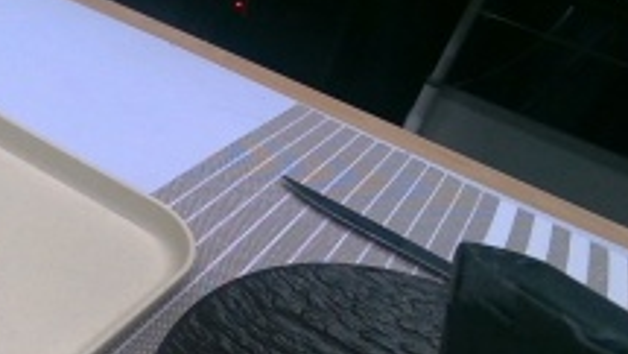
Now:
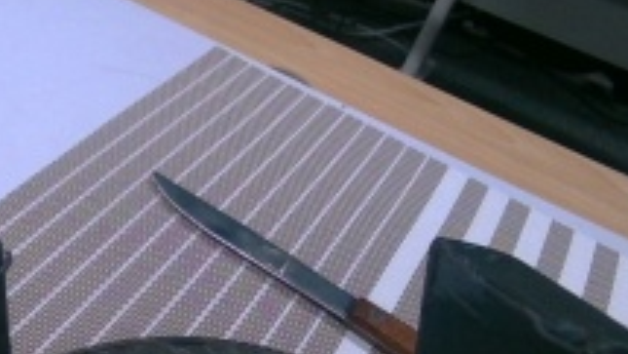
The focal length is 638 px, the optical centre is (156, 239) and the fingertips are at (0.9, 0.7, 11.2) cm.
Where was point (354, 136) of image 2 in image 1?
[423, 171]
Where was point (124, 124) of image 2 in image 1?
[250, 142]
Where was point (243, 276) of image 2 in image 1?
[372, 249]
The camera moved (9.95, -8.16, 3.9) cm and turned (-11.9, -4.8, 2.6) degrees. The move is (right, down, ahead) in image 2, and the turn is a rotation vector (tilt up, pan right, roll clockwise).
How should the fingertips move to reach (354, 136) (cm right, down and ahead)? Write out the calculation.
Same point in image 1: (423, 171)
Lens distortion: small
Without the rotation = (423, 171) rotated by (11.9, 4.8, -2.6) degrees = (497, 11)
Shift in x = 497 - 354 = 143 px
Pixels from centre = 497 - 156 = 341 px
Depth = (focal length * move right - pixels from centre * move ahead) / shift = (638 * 9.95 - 341 * 3.9) / 143 = (6348.1 - 1329.9) / 143 = 5018.2 / 143 = 35.1 cm
Right of the camera = (x - centre x) * depth / focal length = (354 - 156) * 35.1 / 638 = 10.9 cm
Down from the camera = (y - centre y) * depth / focal length = (136 - 239) * 35.1 / 638 = -5.7 cm
Offset = (right, down, depth) - fingertips = (10.9, -5.7, 35.1) - (0.9, 0.7, 11.2) = (10.0, -6.4, 23.9) cm
If I closed now, would that point be between the fingertips? no
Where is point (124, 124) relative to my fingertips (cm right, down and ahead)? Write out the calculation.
Same point in image 1: (250, 142)
Lens distortion: small
Without the rotation = (250, 142) rotated by (11.9, 4.8, -2.6) degrees = (305, -9)
Shift in x = 305 - 124 = 181 px
Pixels from centre = 305 - 156 = 149 px
Depth = (focal length * move right - pixels from centre * move ahead) / shift = (638 * 9.95 - 149 * 3.9) / 181 = (6348.1 - 581.1) / 181 = 5767 / 181 = 31.9 cm
Right of the camera = (x - centre x) * depth / focal length = (124 - 156) * 31.9 / 638 = -1.6 cm
Down from the camera = (y - centre y) * depth / focal length = (124 - 239) * 31.9 / 638 = -5.8 cm
Offset = (right, down, depth) - fingertips = (-1.6, -5.8, 31.9) - (0.9, 0.7, 11.2) = (-2.5, -6.5, 20.7) cm
If I closed now, would that point be between the fingertips? no
